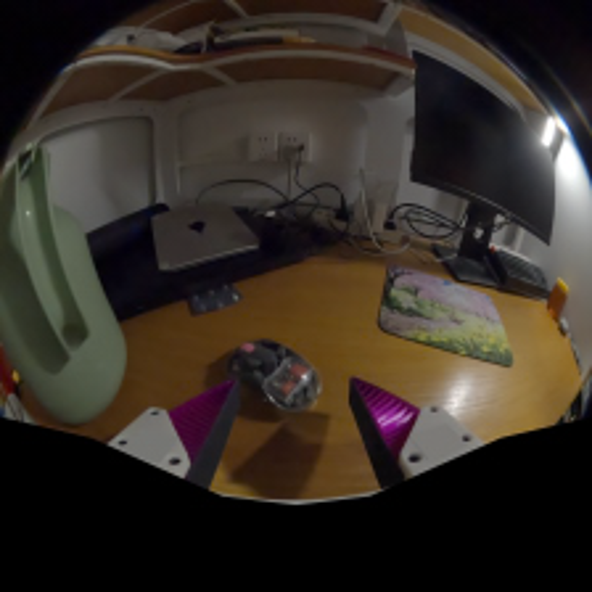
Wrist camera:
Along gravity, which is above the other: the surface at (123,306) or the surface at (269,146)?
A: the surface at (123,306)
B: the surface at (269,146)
B
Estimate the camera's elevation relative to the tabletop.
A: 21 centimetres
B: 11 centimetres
A
